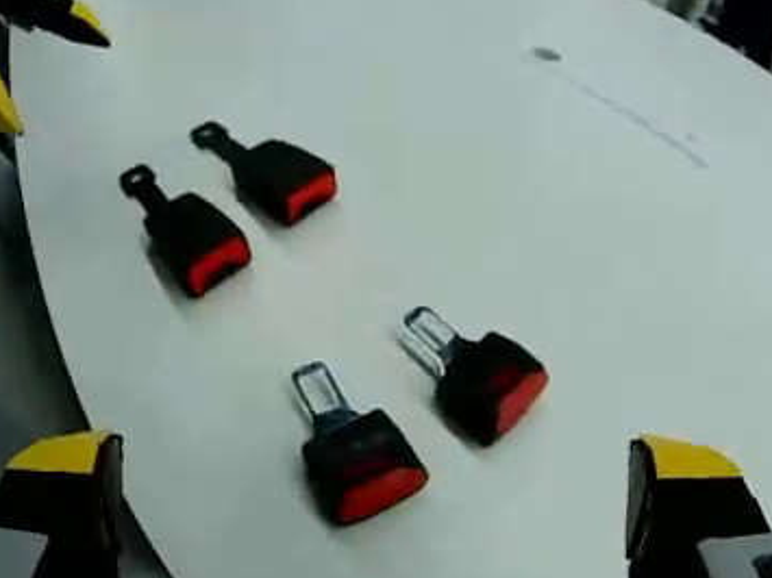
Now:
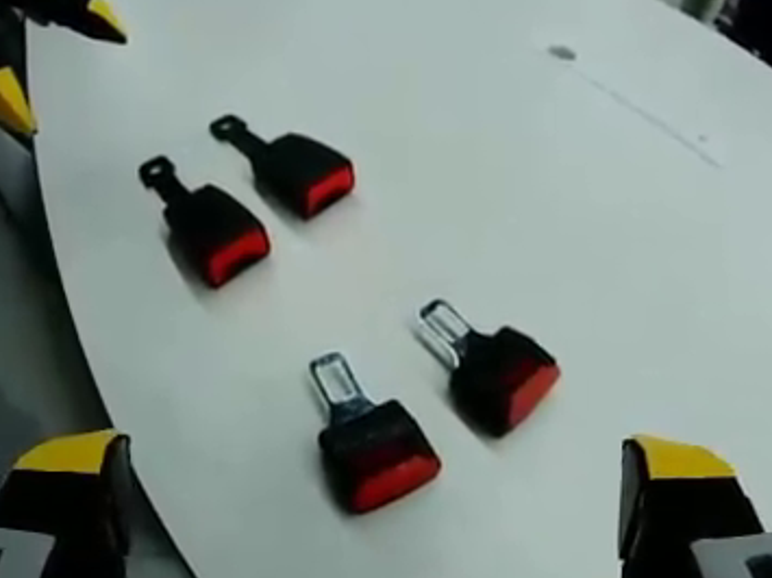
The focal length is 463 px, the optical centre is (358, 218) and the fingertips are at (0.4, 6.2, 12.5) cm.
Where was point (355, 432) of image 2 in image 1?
[340, 442]
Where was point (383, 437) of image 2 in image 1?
[369, 447]
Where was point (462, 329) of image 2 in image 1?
[447, 335]
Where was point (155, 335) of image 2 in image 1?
[138, 346]
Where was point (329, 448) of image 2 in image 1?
[313, 459]
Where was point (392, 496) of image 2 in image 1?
[379, 507]
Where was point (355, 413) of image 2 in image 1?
[339, 424]
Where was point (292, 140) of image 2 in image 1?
[273, 146]
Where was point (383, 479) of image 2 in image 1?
[370, 489]
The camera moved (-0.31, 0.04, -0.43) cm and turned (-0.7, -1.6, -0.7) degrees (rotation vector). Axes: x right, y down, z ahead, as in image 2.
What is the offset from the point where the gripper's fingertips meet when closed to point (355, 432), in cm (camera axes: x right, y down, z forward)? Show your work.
In image 1: (340, 442)
Lens distortion: too large to triangulate
Estimated depth ~ 20.8 cm
Right of the camera ~ -0.1 cm
Down from the camera ~ 10.4 cm
Offset = (right, down, depth) - fingertips = (-0.1, 10.4, 20.8) - (0.4, 6.2, 12.5) = (-0.5, 4.2, 8.3) cm
Would closing now pinch that exact spot? no
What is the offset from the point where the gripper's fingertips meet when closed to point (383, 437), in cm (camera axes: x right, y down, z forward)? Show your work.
In image 1: (369, 447)
Lens distortion: too large to triangulate
Estimated depth ~ 20.4 cm
Right of the camera ~ 1.2 cm
Down from the camera ~ 10.5 cm
Offset = (right, down, depth) - fingertips = (1.2, 10.5, 20.4) - (0.4, 6.2, 12.5) = (0.8, 4.3, 7.9) cm
Would closing now pinch that exact spot? no
